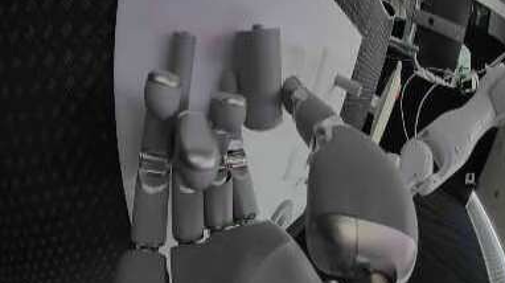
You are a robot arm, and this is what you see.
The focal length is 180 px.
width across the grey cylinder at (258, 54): 3.3 cm
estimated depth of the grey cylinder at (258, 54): 12.0 cm
